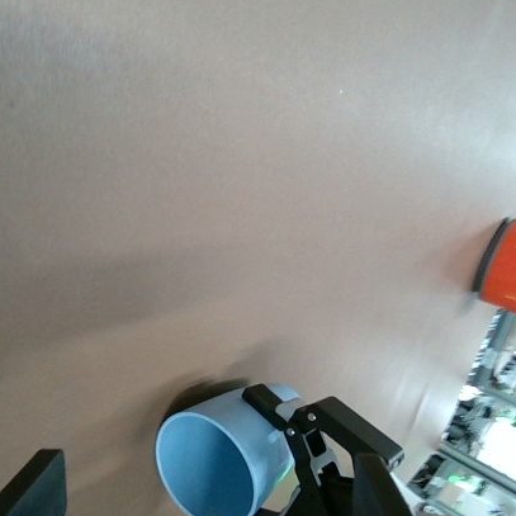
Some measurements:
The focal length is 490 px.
The along-axis distance from the fingertips to the cup located at 221,458 works out to 19 cm.
